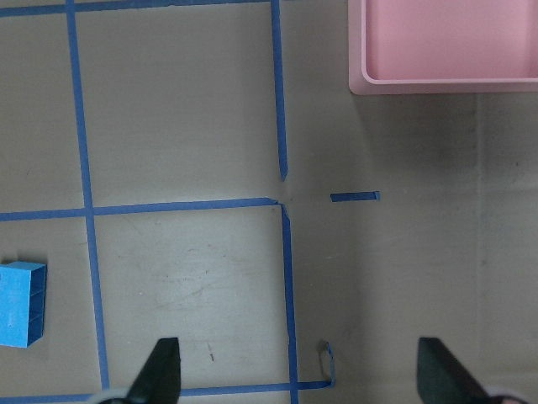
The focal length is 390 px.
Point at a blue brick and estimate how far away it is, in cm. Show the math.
Location: (23, 279)
Endpoints: (23, 262), (23, 347)
Span in pixels = 347 − 262 = 85 px
Actual span ≈ 10.0 cm
Depth = focal length × actual span / span in pixels = 390 × 10.0 / 85 = 45.9 cm
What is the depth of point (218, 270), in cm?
48.4
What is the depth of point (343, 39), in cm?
45.9
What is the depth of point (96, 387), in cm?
49.7
